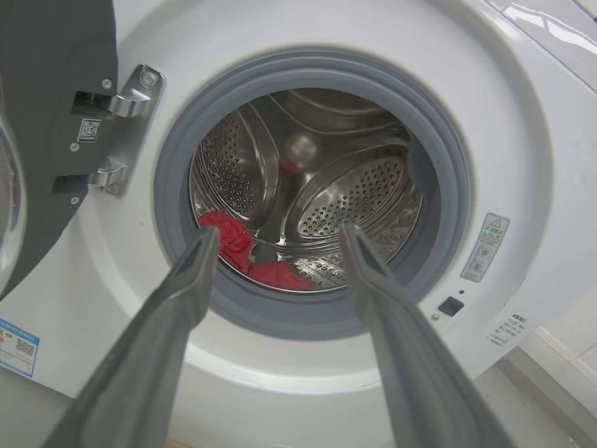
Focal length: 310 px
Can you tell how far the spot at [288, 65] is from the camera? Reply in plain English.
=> Seen from the camera, the spot at [288, 65] lies at a depth of 27.1 cm.
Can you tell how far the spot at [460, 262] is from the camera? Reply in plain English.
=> Seen from the camera, the spot at [460, 262] lies at a depth of 35.8 cm.
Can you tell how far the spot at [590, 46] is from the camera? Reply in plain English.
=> Seen from the camera, the spot at [590, 46] lies at a depth of 24.6 cm.
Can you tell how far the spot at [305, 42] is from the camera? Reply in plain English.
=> Seen from the camera, the spot at [305, 42] lies at a depth of 26.2 cm.
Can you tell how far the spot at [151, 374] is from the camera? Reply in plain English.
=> Seen from the camera, the spot at [151, 374] lies at a depth of 6.2 cm.
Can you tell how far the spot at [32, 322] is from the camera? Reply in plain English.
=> Seen from the camera, the spot at [32, 322] lies at a depth of 39.6 cm.
